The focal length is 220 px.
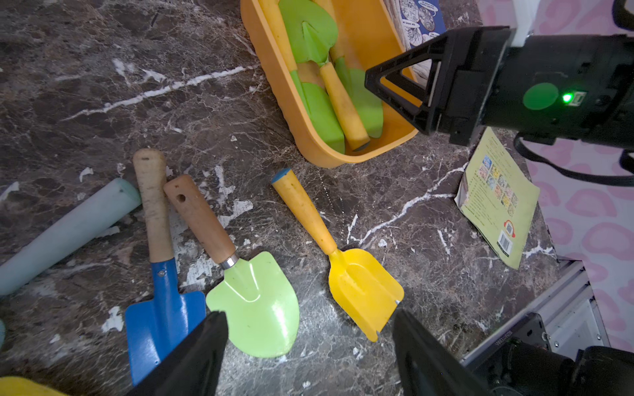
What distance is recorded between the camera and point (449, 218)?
1.148 feet

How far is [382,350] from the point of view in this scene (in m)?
0.274

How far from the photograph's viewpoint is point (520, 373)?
312mm

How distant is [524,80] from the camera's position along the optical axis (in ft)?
0.463

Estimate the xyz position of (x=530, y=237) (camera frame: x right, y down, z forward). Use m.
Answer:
(0.421, 0.072, 0.422)

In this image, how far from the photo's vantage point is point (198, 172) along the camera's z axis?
226 mm

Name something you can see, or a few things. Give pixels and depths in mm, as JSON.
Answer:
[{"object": "lime shovel", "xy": [253, 301], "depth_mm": 225}, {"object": "table", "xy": [103, 68], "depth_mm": 209}, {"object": "blue shovel", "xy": [160, 309], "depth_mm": 191}, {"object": "yellow shovel", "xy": [319, 230], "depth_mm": 246}]

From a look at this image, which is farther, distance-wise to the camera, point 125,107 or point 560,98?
point 125,107

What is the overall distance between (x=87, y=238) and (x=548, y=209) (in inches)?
31.22

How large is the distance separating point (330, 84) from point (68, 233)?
0.889 ft

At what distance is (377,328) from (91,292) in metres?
0.274

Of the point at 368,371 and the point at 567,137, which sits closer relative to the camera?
the point at 567,137

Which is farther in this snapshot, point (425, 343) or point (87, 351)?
point (87, 351)

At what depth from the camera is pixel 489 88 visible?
0.137 metres

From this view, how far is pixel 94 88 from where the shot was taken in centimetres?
20.4

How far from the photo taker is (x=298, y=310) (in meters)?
0.234

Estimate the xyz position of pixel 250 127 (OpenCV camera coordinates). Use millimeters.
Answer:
(-67, -74, 253)

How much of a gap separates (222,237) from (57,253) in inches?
4.49
